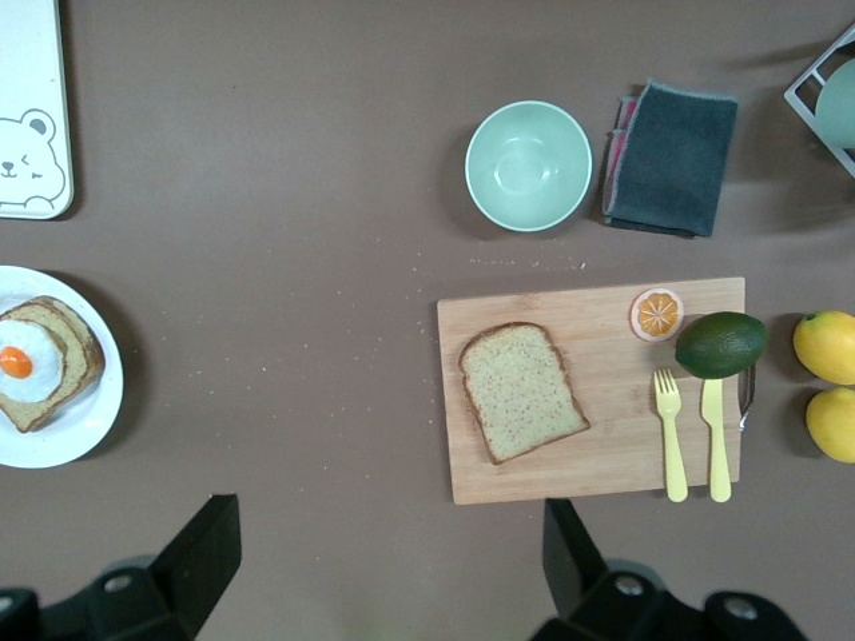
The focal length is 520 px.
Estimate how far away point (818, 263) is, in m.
0.552
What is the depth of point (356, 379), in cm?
58.3
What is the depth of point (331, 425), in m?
0.593
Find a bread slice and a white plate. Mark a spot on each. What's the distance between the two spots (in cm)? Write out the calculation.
Bread slice: pixel (524, 406), depth ≈ 55.3 cm
White plate: pixel (78, 426), depth ≈ 57.5 cm
Gap across the image ≈ 49.7 cm
Depth gap = 57.5 - 55.3 = 2.2 cm
Straight-line distance = √(gap across the image² + depth gap²) = √(49.7² + 2.2²) = 49.7 cm
